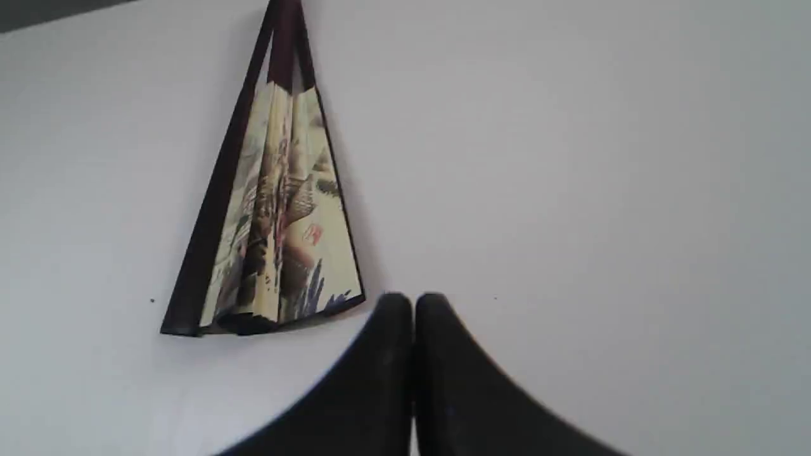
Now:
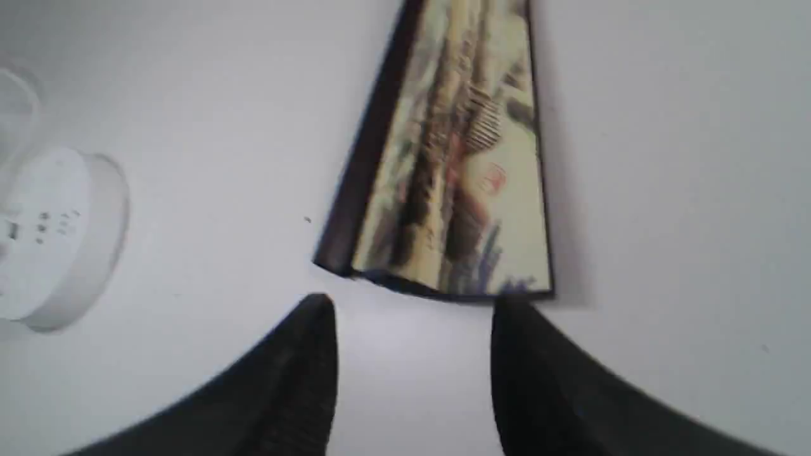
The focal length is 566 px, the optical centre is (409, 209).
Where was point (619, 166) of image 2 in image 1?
[394, 207]
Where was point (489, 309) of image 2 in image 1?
[322, 326]
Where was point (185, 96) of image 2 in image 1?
[2, 218]
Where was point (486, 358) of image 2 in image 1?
[324, 359]
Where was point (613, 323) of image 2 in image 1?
hidden
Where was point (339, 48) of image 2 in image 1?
[163, 157]
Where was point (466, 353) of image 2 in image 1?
[307, 361]
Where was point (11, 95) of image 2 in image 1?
out of view
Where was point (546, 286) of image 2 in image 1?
[358, 293]
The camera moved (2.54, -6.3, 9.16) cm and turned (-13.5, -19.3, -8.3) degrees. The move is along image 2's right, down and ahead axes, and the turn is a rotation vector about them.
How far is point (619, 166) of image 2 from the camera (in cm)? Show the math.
Same point in image 1: (394, 207)
Lens distortion: small
With the camera's turn undone = (394, 207) rotated by (13.5, 19.3, 8.3) degrees = (604, 79)
Shift in y = 79 − 166 = -87 px
Pixels from centre = 79 − 209 = -130 px
Depth = (focal length × move down − pixels from centre × move ahead) / shift = (566 × (-6.3) − (-130) × 9.16) / (-87) = (-3565.8 − (-1190.8)) / (-87) = -2375 / (-87) = 27.3 cm
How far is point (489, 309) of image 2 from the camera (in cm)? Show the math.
Same point in image 1: (322, 326)
Lens distortion: small
With the camera's turn undone = (322, 326) rotated by (13.5, 19.3, 8.3) degrees = (508, 191)
Shift in y = 191 − 309 = -118 px
Pixels from centre = 191 − 209 = -18 px
Depth = (focal length × move down − pixels from centre × move ahead) / shift = (566 × (-6.3) − (-18) × 9.16) / (-118) = (-3565.8 − (-164.88)) / (-118) = -3400.92 / (-118) = 28.8 cm
